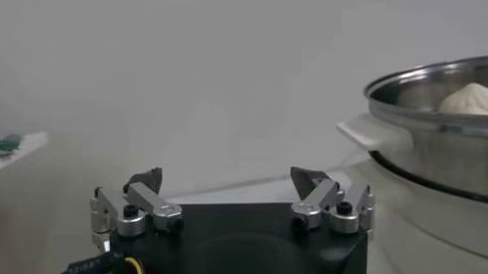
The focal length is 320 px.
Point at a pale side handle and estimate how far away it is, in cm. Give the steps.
Location: (376, 135)
Endpoints: (344, 122), (410, 150)
Size in pixels = sqrt((410 - 344)^2 + (150 - 122)^2) = 72 px
Actual size: about 7.6 cm
Distance = focal length * actual size / size in pixels = 320 * 7.6 / 72 = 33.8 cm
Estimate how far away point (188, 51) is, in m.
0.650
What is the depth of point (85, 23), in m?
0.644
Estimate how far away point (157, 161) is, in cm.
69.9
